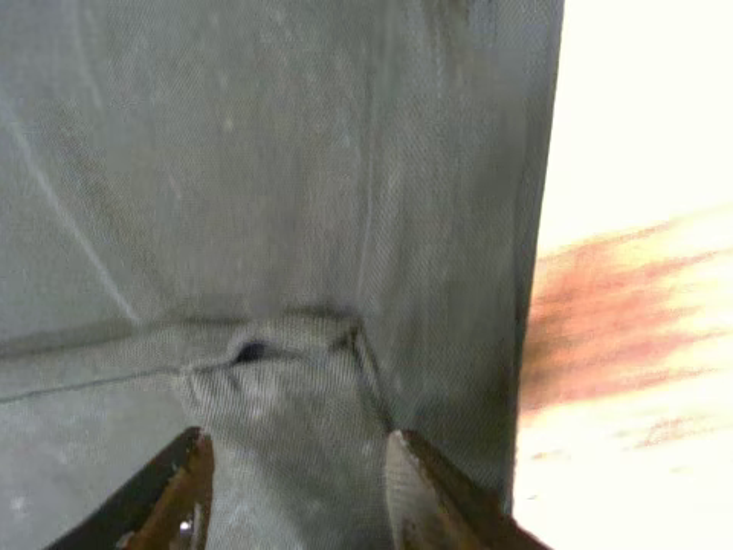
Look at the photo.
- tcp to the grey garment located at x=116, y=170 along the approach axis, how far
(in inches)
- The gripper's remaining advance to be level with the grey garment located at x=116, y=170 is 3.1 in.
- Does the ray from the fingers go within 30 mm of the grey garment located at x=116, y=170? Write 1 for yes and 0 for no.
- 0
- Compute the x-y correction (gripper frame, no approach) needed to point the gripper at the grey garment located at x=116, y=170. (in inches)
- In the end effector's frame, pointing the fingers straight at the grey garment located at x=116, y=170 calls for a shift of 2.2 in left and 1.5 in up.
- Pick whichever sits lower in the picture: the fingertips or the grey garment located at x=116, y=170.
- In the picture, the fingertips appear lower than the grey garment located at x=116, y=170.
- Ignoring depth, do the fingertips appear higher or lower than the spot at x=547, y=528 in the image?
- In the image, the fingertips appear higher than the spot at x=547, y=528.
